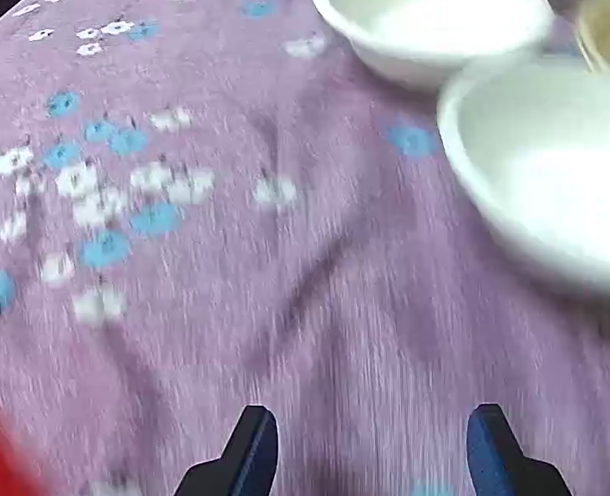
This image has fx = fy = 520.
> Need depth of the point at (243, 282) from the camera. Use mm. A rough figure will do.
199
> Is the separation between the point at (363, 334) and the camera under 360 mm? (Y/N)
Y.
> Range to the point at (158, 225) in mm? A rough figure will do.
222
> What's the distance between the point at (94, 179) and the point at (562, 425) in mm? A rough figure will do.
235
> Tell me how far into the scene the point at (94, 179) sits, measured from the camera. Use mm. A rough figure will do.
245
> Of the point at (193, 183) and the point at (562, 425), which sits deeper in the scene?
point at (193, 183)
